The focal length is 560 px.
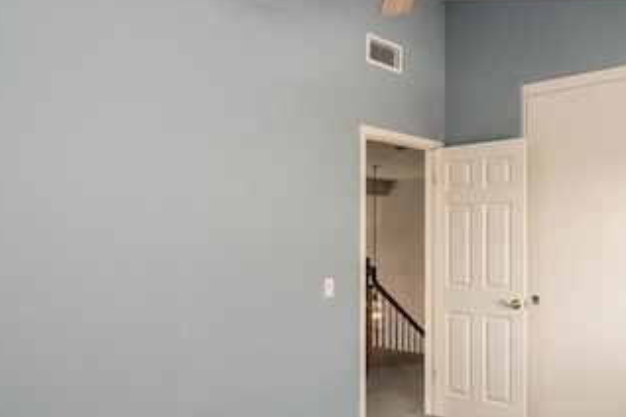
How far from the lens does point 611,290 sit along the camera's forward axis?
10.4 feet

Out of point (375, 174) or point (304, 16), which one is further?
point (375, 174)

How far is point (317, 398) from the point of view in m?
3.33

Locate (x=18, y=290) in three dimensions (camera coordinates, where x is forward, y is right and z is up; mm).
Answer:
(2428, -1096, -325)

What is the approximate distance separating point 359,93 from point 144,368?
2.01 meters

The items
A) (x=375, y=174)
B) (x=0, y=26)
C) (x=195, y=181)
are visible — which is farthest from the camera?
(x=375, y=174)

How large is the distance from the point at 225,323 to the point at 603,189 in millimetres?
2379

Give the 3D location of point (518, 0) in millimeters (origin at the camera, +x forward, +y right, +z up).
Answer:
(3756, 1447, 1452)

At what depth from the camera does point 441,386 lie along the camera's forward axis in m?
3.97

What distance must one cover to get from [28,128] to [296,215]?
4.36 feet

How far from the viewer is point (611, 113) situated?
10.6 ft

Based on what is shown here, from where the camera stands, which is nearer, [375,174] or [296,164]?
[296,164]

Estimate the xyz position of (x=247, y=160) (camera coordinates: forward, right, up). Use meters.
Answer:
(3.09, -0.31, 0.25)

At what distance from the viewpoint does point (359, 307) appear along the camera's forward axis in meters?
3.56

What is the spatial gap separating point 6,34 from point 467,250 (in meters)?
2.80

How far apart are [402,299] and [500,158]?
4726mm

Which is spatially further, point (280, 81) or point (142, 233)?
point (280, 81)

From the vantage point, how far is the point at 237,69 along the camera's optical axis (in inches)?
121

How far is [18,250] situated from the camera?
243 cm

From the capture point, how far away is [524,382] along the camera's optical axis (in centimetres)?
347

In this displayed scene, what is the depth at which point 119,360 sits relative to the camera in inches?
104

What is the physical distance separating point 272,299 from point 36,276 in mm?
1129

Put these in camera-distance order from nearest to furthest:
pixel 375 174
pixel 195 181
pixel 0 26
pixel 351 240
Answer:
pixel 0 26 → pixel 195 181 → pixel 351 240 → pixel 375 174
